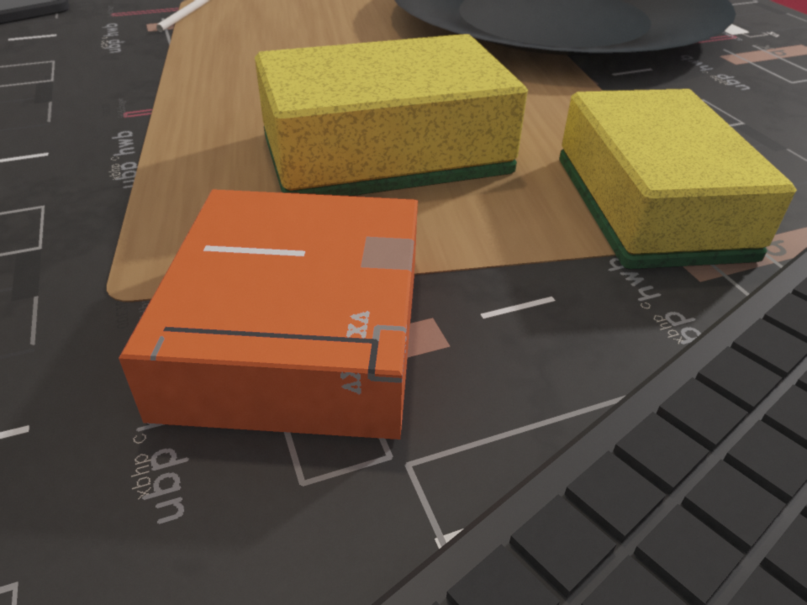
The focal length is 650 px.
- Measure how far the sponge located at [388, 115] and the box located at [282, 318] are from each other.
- about 11.4 centimeters
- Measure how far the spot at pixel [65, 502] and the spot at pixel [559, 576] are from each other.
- about 12.1 centimeters
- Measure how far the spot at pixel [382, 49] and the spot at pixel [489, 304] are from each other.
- about 14.0 centimeters
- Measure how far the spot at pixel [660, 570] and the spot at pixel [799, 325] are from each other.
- about 9.9 centimeters
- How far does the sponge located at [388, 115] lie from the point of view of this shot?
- about 25.5 centimeters
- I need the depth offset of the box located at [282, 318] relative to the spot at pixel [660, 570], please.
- about 3.9 centimeters
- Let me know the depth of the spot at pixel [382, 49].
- about 29.4 centimeters
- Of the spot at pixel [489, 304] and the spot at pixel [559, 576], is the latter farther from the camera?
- no
